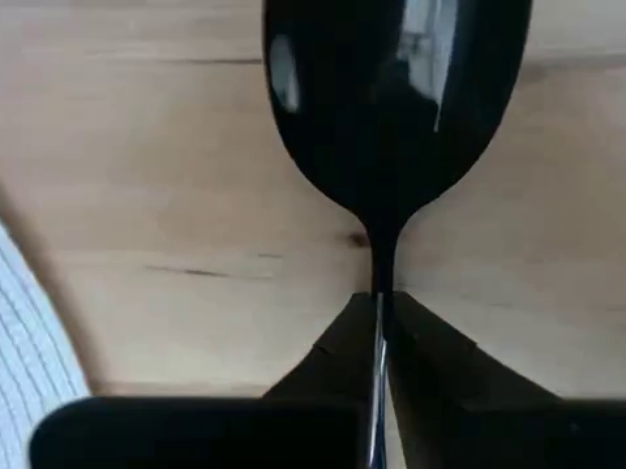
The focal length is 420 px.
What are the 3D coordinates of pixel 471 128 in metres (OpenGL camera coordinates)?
(0.033, 0.022, -0.087)

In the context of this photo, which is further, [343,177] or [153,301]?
[153,301]

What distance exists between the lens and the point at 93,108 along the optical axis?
0.097 m

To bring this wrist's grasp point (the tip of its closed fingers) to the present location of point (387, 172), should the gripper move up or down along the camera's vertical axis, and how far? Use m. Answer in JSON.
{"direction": "up", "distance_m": 0.033}

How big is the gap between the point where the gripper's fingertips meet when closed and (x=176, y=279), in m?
0.054

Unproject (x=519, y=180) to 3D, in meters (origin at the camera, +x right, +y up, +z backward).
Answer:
(0.049, 0.013, -0.097)

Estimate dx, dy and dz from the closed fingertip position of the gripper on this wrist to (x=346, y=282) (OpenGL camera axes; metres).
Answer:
(-0.008, 0.007, -0.003)

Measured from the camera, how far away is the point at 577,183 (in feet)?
0.317

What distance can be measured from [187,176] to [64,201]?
0.104 ft

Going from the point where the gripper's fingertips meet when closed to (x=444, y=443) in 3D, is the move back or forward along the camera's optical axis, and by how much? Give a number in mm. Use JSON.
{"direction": "back", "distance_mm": 47}

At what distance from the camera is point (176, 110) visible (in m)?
0.096

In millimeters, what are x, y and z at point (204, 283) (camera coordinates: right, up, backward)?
(-29, -13, -114)

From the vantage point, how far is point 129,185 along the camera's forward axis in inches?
4.08

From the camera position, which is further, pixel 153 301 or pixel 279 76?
pixel 153 301

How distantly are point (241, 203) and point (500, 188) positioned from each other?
0.062 meters

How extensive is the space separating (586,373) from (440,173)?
0.082 metres

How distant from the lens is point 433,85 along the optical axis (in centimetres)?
8.4

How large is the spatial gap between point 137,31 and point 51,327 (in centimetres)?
8.2

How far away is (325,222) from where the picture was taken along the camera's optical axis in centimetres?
10.5

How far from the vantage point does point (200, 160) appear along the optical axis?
0.329ft

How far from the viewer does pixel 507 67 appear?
0.274ft

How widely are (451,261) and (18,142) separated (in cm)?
10.7

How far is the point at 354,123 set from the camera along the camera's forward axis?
0.088m

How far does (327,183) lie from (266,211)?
19mm
